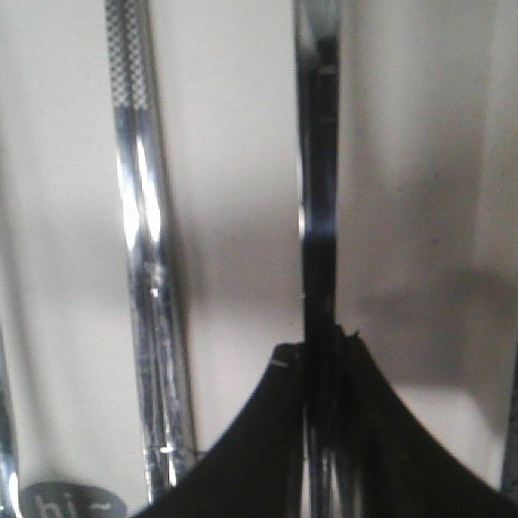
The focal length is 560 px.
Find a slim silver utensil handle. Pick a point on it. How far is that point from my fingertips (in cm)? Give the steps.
Where the fingertips would meet: pixel (325, 385), depth ≈ 11.7 cm
Slim silver utensil handle: pixel (164, 392), depth ≈ 14.6 cm
Forward = object depth − fingertip depth = 14.6 − 11.7 = 2.9 cm
Right of the fingertips ≈ -4.1 cm
Down from the fingertips ≈ 1.0 cm
Distance = √(forward² + right² + down²) = √(2.9² + (-4.1)² + 1.0²) = 5.1 cm
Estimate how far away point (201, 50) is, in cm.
12.1
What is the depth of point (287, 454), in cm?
7.7
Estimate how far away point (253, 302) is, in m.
0.14
